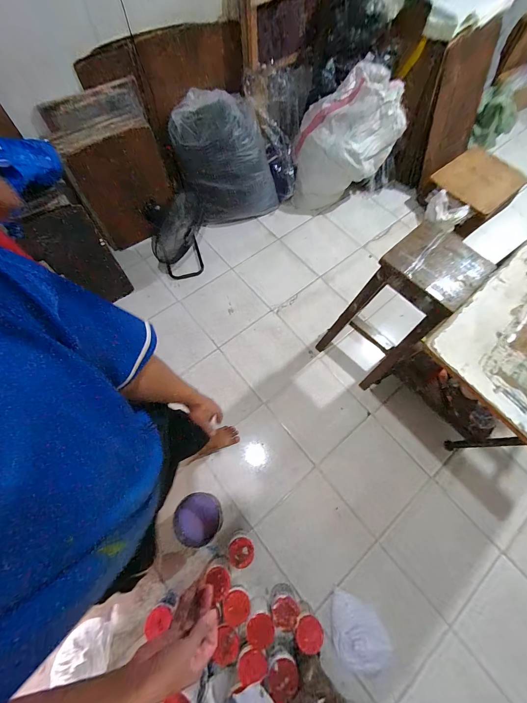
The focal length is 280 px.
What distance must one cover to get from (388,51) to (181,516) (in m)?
2.692

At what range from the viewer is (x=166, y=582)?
47.49 inches

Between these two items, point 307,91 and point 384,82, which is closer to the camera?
point 384,82

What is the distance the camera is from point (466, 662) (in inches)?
55.48

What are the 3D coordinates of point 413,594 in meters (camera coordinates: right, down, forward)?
(0.669, 1.083, 1.254)

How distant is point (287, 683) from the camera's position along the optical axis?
1.009m

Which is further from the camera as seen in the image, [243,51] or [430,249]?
[243,51]

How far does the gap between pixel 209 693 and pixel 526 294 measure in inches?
69.93

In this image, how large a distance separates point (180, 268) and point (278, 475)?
4.363 ft

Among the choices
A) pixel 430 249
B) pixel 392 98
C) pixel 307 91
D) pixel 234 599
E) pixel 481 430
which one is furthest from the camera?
pixel 307 91

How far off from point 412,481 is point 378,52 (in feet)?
8.215

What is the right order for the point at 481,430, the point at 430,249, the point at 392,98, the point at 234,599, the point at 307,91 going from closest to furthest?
the point at 430,249
the point at 234,599
the point at 481,430
the point at 392,98
the point at 307,91

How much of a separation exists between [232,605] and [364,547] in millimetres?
621

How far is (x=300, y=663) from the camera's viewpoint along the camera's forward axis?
1.067m

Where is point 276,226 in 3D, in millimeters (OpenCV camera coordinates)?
(92, -919, 2059)

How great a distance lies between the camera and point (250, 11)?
4.914 feet

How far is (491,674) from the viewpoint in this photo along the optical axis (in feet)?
4.366

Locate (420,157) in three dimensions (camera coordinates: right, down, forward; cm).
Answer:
(116.7, -143.6, 208.5)

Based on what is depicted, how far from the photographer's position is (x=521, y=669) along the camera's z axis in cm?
129.5

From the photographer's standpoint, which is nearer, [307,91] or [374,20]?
[374,20]

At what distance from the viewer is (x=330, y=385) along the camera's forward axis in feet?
5.199

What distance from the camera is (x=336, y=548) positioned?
4.255ft

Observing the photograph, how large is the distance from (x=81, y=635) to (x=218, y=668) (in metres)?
0.535
